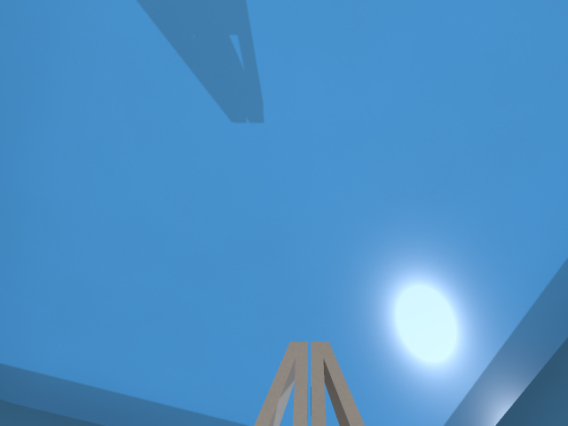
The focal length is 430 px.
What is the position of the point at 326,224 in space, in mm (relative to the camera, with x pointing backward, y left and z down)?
(-150, -15, 4)

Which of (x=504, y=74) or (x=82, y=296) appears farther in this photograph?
(x=82, y=296)

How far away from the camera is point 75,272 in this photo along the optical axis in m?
0.165

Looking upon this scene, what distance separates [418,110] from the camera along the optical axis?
0.427 feet

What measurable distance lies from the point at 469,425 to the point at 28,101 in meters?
0.214

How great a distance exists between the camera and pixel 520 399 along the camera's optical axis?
0.589 ft

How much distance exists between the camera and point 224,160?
14.1 centimetres

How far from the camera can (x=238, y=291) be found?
165mm

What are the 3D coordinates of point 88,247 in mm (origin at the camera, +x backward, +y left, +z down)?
(-160, 70, 12)

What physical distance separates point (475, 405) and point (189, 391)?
124 millimetres

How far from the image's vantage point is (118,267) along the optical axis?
0.163m

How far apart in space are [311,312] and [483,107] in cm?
9.4

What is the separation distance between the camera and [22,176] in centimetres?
14.8

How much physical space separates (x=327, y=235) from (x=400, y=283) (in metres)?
0.034

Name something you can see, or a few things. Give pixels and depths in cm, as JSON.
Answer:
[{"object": "tray", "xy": [301, 209], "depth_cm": 14.7}]

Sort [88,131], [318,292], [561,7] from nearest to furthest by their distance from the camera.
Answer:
1. [561,7]
2. [88,131]
3. [318,292]

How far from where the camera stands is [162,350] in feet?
0.591

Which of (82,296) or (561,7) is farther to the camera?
(82,296)
